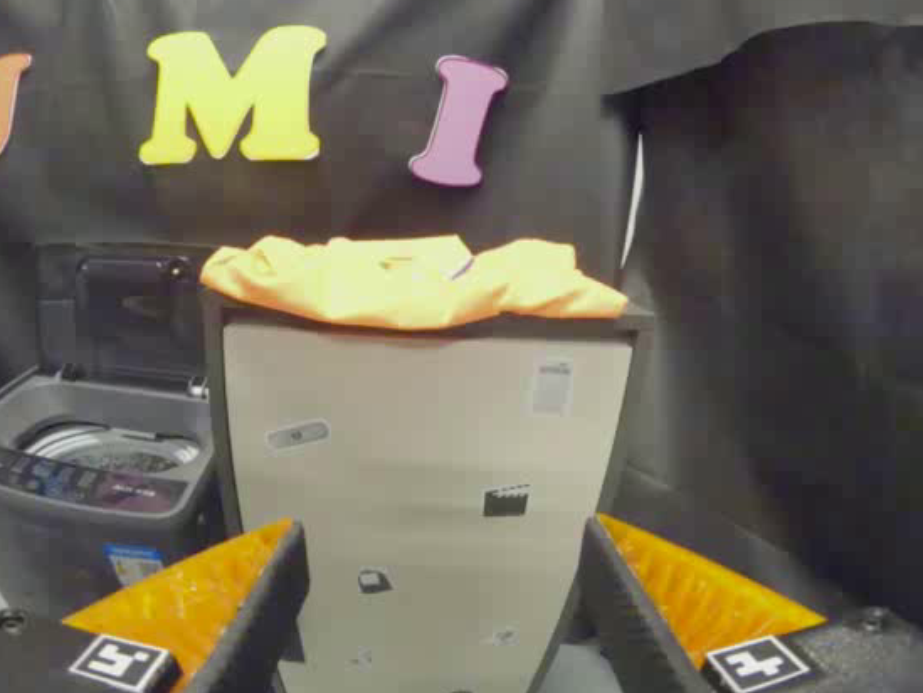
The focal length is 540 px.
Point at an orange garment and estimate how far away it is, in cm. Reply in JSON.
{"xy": [406, 281], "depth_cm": 44.4}
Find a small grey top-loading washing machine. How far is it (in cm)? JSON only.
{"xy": [106, 471], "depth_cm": 49.3}
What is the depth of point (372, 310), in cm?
39.9
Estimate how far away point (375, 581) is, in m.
0.49
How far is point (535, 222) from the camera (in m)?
1.04
